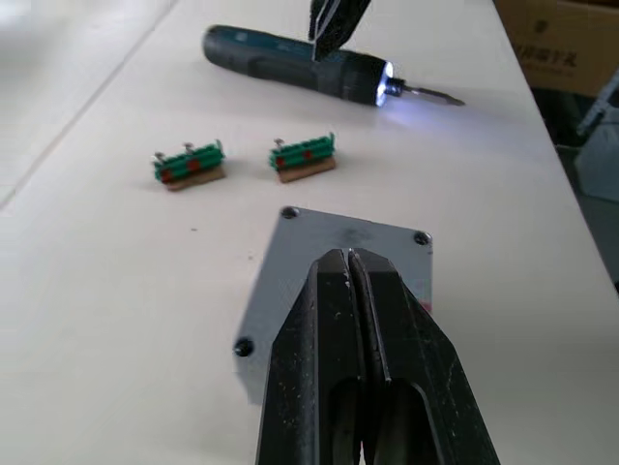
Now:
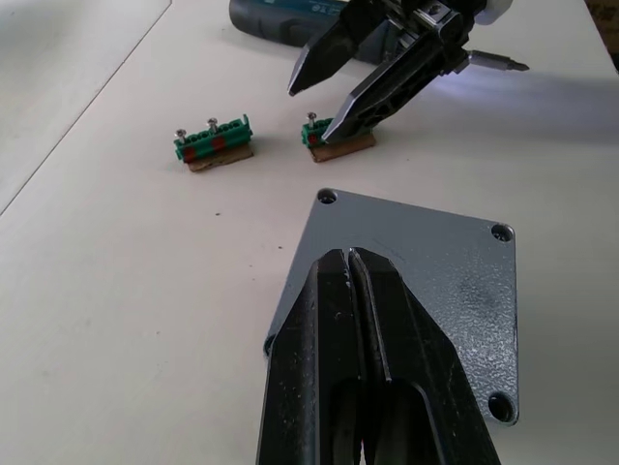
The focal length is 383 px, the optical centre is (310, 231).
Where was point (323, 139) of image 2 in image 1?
[289, 163]
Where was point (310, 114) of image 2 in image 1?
[278, 140]
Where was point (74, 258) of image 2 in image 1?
[58, 269]
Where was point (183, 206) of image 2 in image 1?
[160, 222]
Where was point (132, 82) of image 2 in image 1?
[110, 109]
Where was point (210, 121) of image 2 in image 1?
[186, 145]
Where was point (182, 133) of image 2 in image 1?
[160, 155]
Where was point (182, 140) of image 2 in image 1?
[160, 162]
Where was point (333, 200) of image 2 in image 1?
[294, 216]
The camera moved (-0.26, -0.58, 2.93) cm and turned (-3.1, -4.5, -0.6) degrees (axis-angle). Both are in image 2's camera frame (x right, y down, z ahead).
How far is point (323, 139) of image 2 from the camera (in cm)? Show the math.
In image 1: (289, 163)
Lens distortion: small
Corrected for the turn = (289, 163) rotated by (3.1, 4.5, 0.6) degrees = (320, 141)
Parallax in x = 320 - 323 = -3 px, too small to triangulate
Depth ≈ 23.9 cm
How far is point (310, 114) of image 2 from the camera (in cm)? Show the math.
In image 1: (278, 140)
Lens distortion: small
Corrected for the turn = (278, 140) rotated by (3.1, 4.5, 0.6) degrees = (309, 118)
Parallax in y = 118 - 114 = 4 px, too small to triangulate
Depth ≈ 25.3 cm
